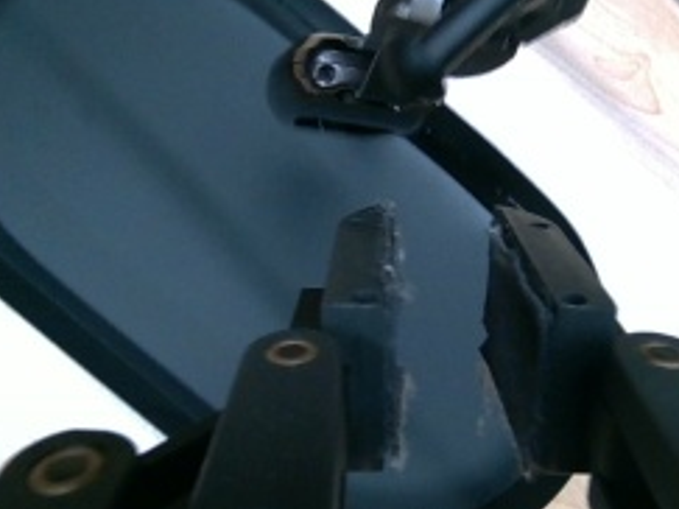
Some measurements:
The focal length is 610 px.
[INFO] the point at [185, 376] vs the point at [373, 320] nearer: The point at [373, 320]
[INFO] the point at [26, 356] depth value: 24 cm
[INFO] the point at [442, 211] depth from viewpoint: 25 cm
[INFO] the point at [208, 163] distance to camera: 25 cm
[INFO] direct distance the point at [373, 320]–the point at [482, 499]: 20 cm
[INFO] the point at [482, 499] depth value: 24 cm
